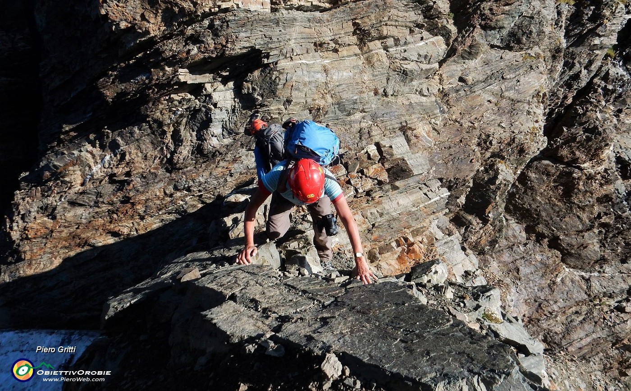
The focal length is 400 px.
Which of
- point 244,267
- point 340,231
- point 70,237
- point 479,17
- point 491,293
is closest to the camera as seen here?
point 244,267

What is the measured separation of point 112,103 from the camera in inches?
440

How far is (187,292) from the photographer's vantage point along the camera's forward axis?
6133 millimetres

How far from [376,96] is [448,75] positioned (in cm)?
305

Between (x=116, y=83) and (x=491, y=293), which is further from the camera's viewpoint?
(x=116, y=83)

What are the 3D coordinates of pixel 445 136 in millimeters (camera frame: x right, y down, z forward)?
(3916, -1778, 11898)

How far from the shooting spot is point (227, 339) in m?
4.79

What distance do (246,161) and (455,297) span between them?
246 inches

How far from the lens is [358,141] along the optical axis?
1068 centimetres

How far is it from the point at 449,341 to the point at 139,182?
9.26 metres

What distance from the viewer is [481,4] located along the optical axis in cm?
1266

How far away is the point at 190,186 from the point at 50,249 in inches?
163

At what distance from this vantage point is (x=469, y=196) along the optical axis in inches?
484

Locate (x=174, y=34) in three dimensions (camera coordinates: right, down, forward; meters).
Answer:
(-3.59, -4.08, 10.04)

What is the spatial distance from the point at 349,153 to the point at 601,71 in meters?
9.90

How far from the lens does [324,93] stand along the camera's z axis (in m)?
10.8

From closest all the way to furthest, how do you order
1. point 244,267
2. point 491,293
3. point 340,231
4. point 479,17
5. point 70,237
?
point 244,267 < point 491,293 < point 340,231 < point 70,237 < point 479,17

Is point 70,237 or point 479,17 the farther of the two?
point 479,17

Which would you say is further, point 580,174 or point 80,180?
point 580,174

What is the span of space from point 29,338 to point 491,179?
40.4 ft

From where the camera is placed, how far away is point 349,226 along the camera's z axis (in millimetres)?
5715

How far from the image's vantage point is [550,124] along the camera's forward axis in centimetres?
1343

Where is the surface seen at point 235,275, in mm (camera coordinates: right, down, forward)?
(-1230, 1219, 6039)
